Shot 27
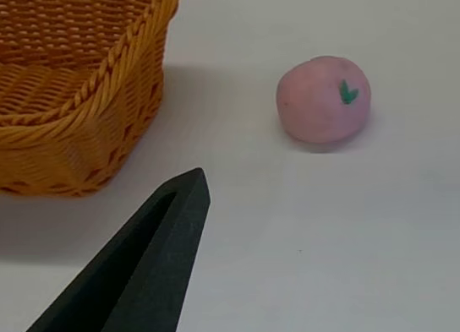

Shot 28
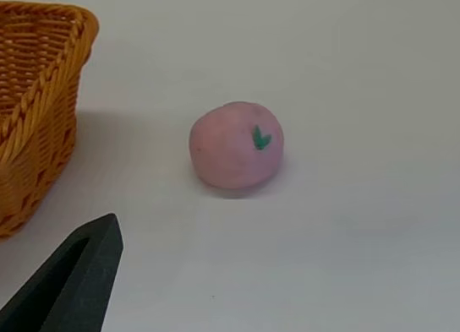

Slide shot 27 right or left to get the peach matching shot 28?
left
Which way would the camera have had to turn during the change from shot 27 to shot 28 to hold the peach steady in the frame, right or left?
left
